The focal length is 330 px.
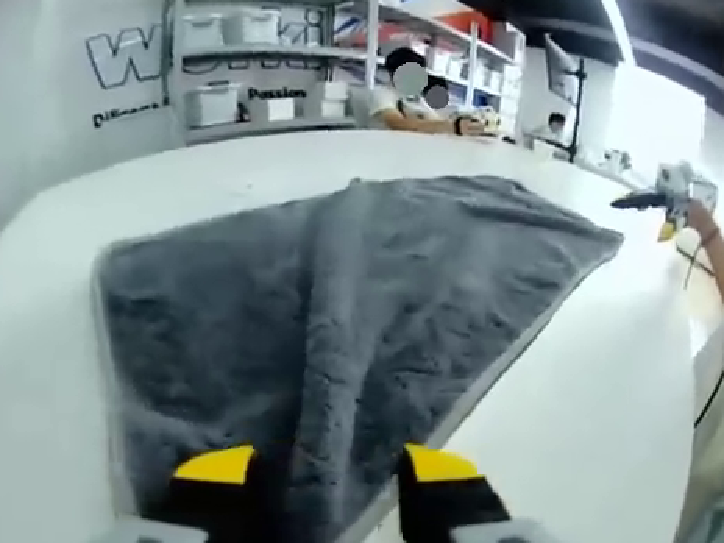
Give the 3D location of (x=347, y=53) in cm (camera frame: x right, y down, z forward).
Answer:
(-8.7, -172.2, 217.8)

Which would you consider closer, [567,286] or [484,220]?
[567,286]

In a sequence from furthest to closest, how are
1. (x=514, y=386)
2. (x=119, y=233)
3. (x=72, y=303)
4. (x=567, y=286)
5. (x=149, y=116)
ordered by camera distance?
(x=149, y=116) → (x=119, y=233) → (x=567, y=286) → (x=72, y=303) → (x=514, y=386)

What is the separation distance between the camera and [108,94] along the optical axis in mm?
1634

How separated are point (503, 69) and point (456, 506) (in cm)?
526.4

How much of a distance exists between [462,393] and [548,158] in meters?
1.57

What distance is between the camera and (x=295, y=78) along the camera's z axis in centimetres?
268.3

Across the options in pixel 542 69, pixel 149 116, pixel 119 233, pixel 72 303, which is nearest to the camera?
pixel 72 303

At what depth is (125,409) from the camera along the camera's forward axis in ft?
0.42

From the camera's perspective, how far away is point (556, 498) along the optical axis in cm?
11.2

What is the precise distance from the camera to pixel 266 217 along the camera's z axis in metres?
0.33

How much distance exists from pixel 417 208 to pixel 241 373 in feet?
0.97

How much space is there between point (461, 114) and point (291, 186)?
1254 millimetres

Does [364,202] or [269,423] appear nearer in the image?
[269,423]

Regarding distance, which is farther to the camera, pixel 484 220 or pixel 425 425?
pixel 484 220

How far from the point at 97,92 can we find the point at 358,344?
108.64 inches

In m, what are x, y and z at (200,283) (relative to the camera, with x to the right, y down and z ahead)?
(-0.118, 0.007, 0.220)

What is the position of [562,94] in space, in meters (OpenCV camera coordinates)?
(1.278, -1.147, 1.573)

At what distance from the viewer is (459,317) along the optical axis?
0.22 metres

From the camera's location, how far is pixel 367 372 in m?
0.17

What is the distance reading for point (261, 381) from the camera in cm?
15.2

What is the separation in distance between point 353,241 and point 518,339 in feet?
0.53

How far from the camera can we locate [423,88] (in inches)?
65.29
